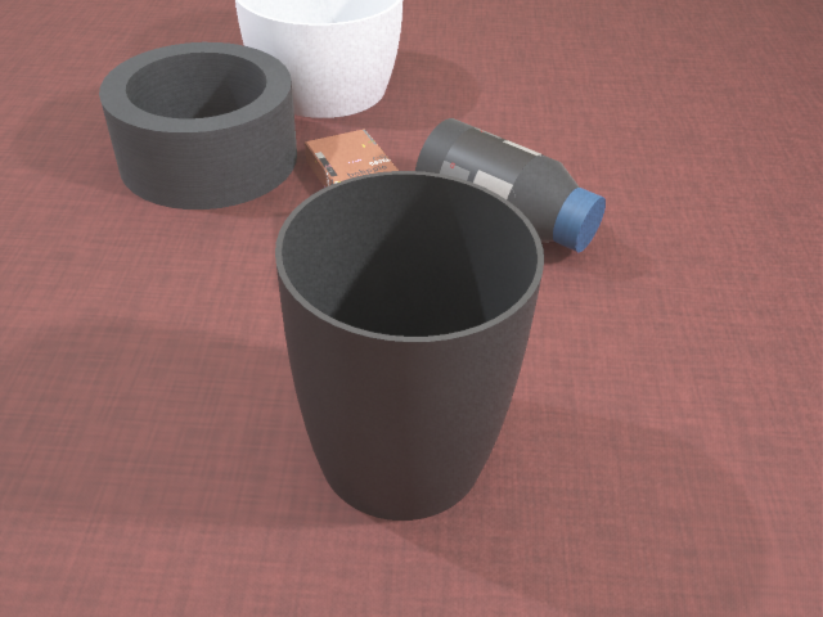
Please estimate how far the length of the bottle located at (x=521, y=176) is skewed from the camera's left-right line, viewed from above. roughly 37 degrees
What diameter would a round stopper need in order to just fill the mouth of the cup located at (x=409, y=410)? roughly 8.0 cm
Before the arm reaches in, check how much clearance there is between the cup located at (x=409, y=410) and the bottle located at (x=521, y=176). roughly 9.6 cm
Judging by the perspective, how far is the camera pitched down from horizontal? roughly 43 degrees
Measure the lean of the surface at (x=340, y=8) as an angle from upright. roughly 8 degrees
